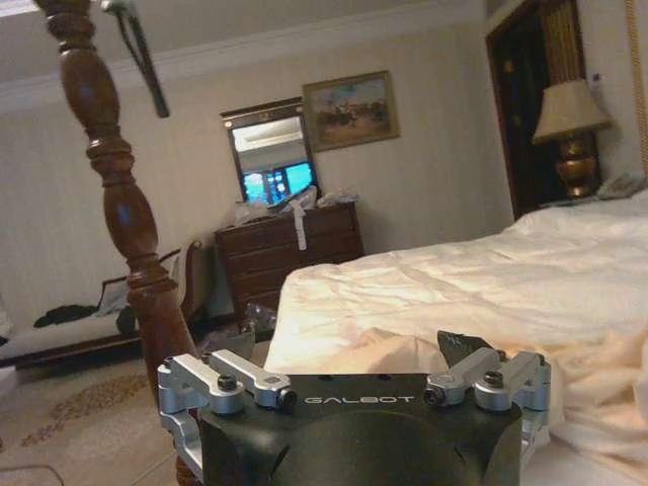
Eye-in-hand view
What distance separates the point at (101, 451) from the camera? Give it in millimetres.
The camera is 1876 millimetres from the point at (101, 451).
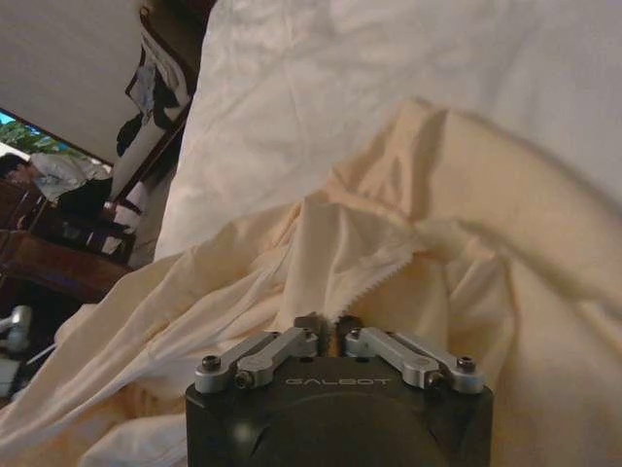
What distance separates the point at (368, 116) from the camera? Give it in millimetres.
The camera is 394 millimetres from the point at (368, 116).
